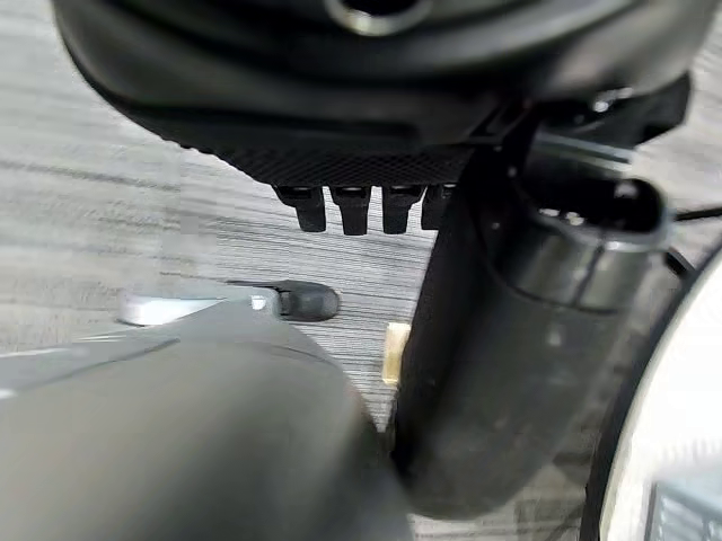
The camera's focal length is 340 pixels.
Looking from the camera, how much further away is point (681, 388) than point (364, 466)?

Around 187 mm, I think.

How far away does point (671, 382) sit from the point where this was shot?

Around 271 mm.

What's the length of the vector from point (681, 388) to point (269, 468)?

Somewhere around 331 mm.

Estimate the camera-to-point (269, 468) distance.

Point (269, 468) sits about 87 mm away.

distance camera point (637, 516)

Somewhere near 271 mm.

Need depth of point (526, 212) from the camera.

Approximately 44 mm.

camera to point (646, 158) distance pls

722 mm or so.

